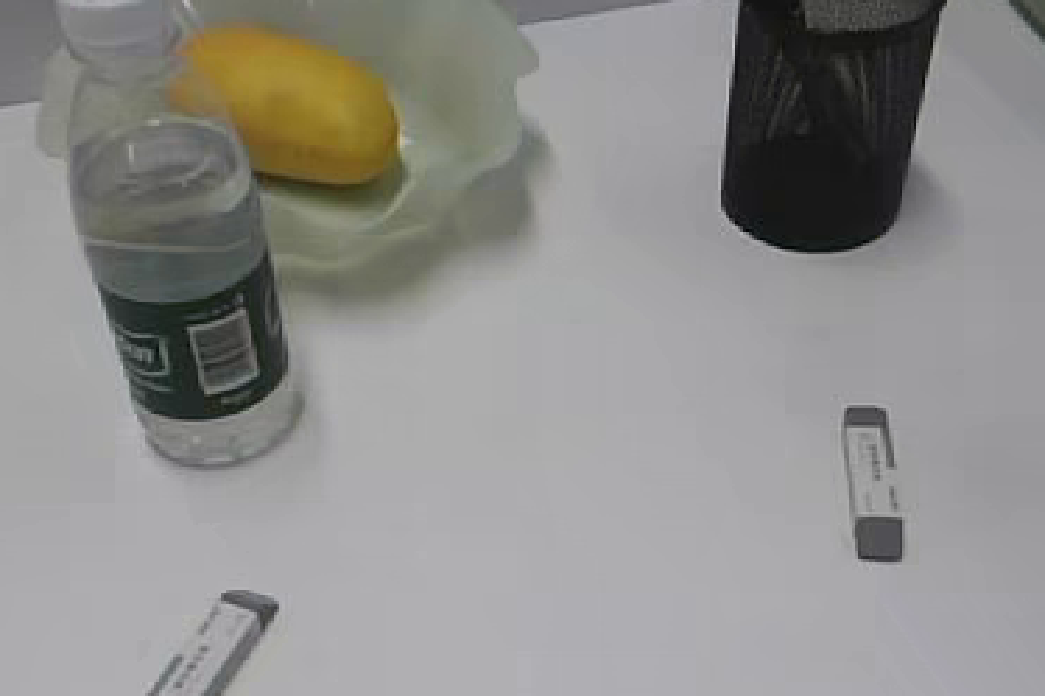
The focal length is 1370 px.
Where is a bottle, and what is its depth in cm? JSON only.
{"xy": [166, 205], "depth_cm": 42.9}
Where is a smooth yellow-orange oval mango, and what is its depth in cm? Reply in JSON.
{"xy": [314, 116], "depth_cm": 58.6}
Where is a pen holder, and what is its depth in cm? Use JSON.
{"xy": [831, 85], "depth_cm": 53.1}
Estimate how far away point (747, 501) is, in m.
0.49
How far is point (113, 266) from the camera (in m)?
0.44
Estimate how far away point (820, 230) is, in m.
0.58
